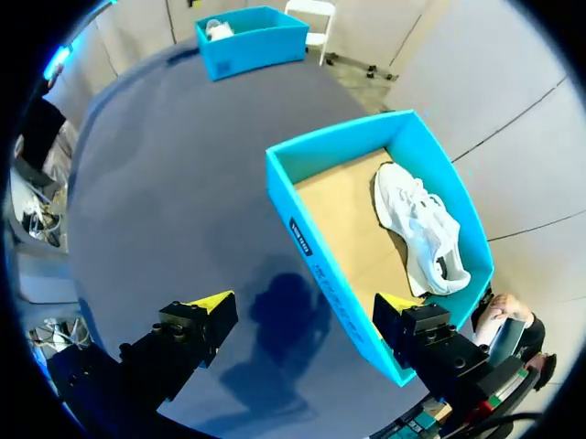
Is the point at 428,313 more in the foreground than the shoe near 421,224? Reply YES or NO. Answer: YES
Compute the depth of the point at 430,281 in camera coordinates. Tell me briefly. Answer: Estimated at 0.284 m.
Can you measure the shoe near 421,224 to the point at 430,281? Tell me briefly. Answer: Straight line: 0.110 m.
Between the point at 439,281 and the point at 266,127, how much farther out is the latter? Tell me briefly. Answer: Around 0.112 m deeper.
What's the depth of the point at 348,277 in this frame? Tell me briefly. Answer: It's about 0.334 m away.
